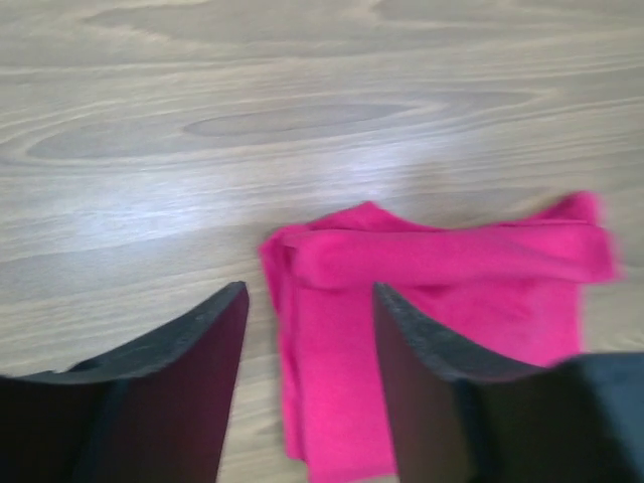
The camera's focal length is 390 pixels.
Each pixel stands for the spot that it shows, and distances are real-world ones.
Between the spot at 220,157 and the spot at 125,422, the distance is 220 mm.
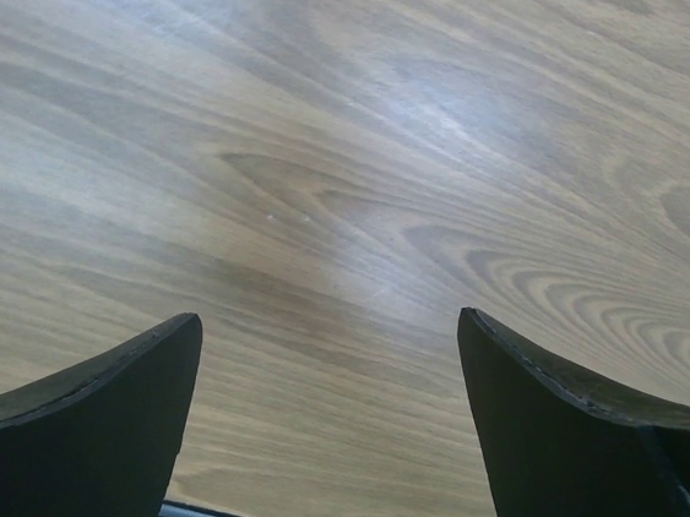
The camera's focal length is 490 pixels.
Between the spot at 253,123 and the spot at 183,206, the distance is 48 mm.
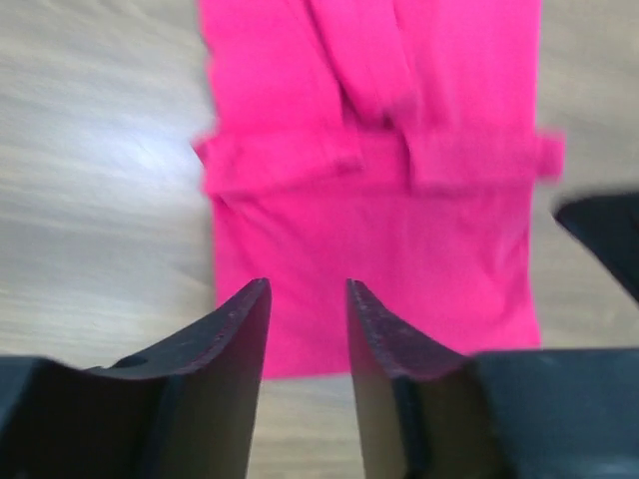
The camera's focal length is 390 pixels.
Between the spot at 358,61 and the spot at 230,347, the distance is 197 mm.
